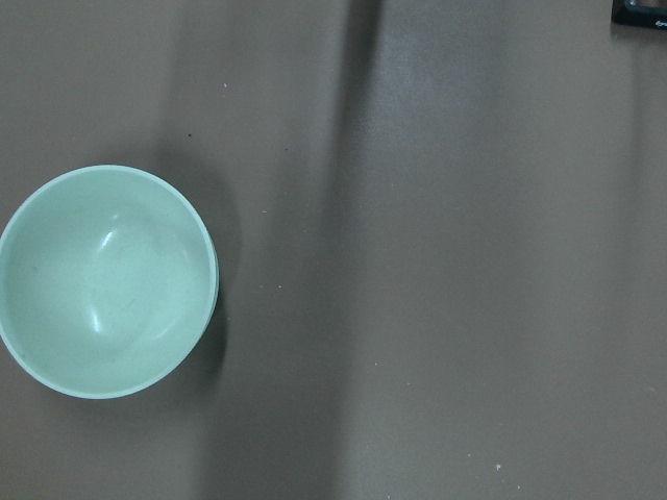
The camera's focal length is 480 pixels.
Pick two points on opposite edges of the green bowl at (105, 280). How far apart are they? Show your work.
Real size ≈ 14.0 cm
Opposite edges: (109, 166), (109, 398)
Apparent size = 398 - 166 = 232 px
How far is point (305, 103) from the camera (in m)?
0.342
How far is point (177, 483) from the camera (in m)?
0.321
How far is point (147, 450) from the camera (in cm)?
32.5
